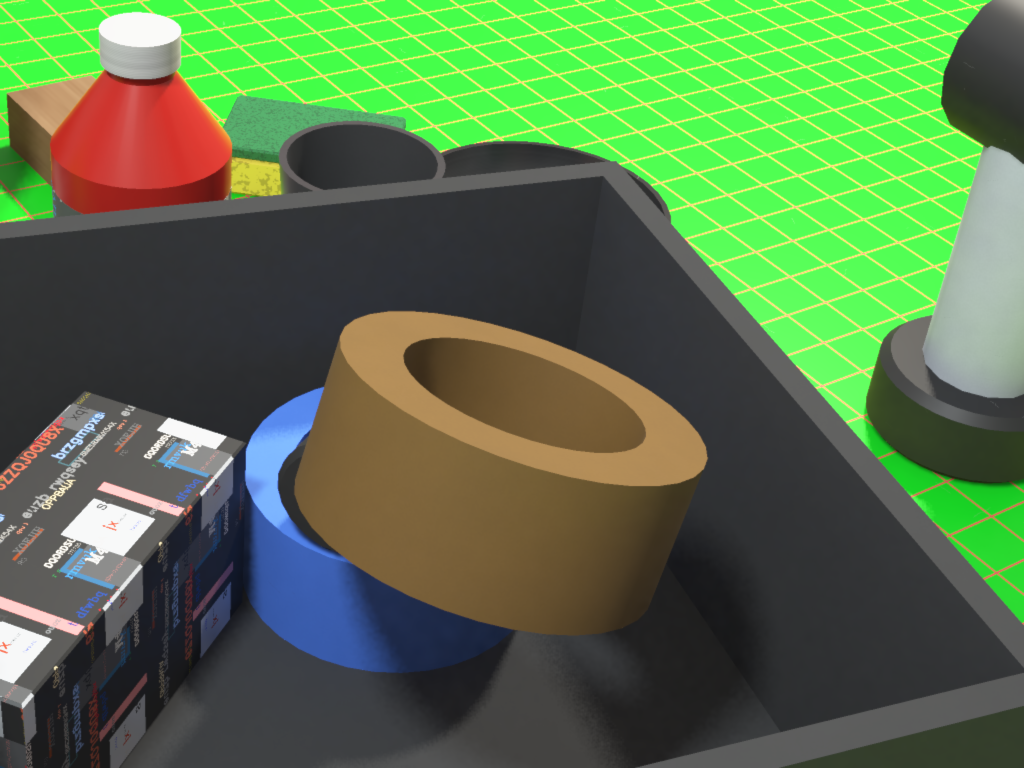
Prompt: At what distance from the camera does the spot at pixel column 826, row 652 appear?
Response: 57 cm

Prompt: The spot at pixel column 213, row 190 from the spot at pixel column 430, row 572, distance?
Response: 25 cm

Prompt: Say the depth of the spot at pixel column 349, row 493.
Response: 48 cm

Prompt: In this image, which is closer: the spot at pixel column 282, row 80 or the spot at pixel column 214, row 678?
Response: The spot at pixel column 214, row 678

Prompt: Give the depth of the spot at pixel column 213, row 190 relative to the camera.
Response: 67 cm

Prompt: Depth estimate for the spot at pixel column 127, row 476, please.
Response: 56 cm

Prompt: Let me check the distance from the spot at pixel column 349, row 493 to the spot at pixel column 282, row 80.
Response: 54 cm

